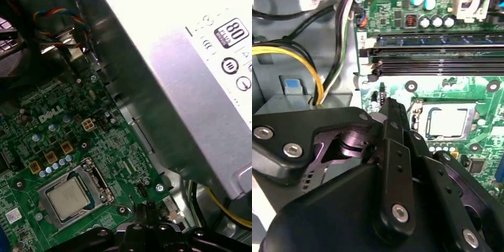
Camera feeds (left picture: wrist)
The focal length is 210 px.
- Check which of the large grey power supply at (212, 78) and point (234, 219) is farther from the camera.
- I think point (234, 219).
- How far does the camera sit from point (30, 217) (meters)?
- The camera is 0.207 m from point (30, 217).
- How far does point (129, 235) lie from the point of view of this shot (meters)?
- It's about 0.097 m away.
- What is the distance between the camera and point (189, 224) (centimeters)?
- Somewhere near 20.5 cm.
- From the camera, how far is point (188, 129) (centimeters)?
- The camera is 7.3 cm from point (188, 129).
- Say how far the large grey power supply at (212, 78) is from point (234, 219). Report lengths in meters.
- It comes to 0.135 m.
